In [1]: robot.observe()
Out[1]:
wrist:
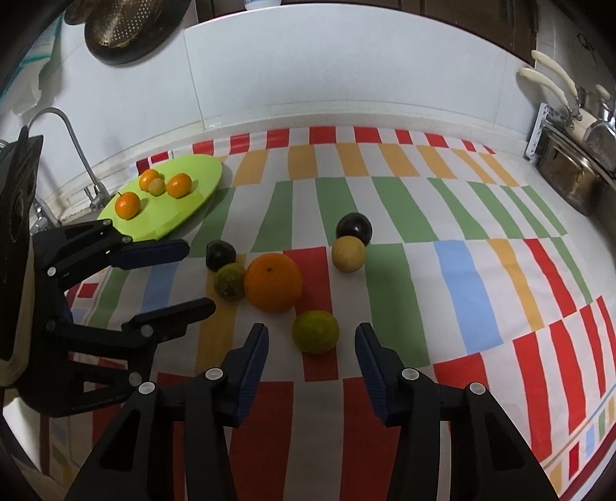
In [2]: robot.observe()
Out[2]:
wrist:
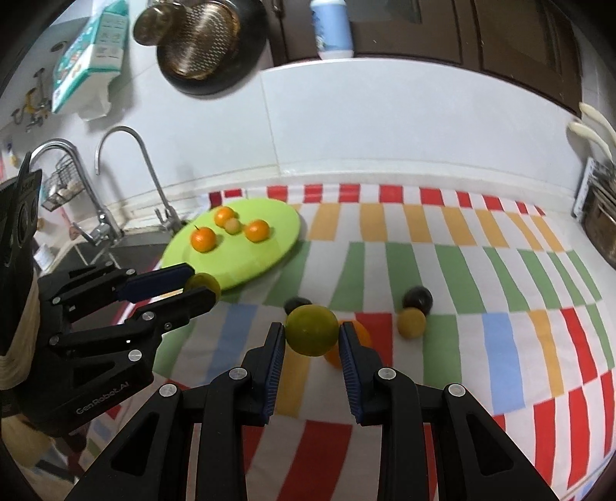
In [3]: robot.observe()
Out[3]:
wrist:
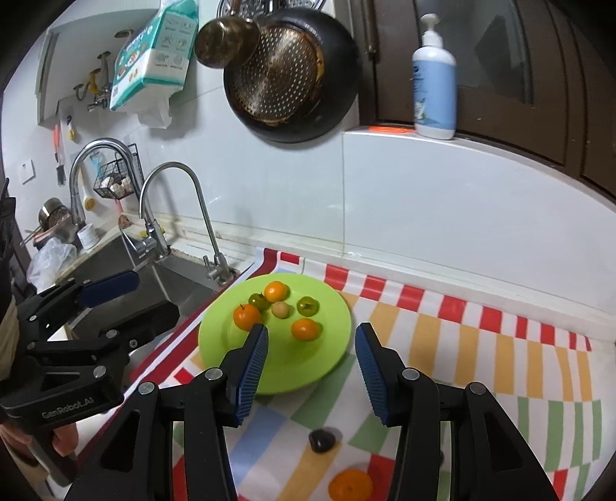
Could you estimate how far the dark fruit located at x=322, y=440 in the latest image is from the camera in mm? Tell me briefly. Estimated at 186 mm.
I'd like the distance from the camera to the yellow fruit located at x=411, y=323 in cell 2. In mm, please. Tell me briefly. The depth is 189 mm.
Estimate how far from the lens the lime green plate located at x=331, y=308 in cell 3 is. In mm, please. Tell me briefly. 344 mm, roughly.
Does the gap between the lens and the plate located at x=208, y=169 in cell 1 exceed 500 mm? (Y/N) N
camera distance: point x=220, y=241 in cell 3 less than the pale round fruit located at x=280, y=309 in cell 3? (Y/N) N
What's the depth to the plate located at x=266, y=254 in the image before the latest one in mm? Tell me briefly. Roughly 301 mm.
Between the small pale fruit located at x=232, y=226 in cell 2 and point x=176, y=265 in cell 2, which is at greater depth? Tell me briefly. The small pale fruit located at x=232, y=226 in cell 2 is the farther one.
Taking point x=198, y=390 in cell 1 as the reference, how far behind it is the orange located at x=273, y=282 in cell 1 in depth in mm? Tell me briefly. by 82 mm
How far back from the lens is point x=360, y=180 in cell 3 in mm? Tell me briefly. That's 325 mm.
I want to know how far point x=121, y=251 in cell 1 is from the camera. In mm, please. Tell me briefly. I'd estimate 118 mm.
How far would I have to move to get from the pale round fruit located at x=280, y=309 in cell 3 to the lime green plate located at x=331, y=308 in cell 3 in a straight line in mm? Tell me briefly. approx 75 mm
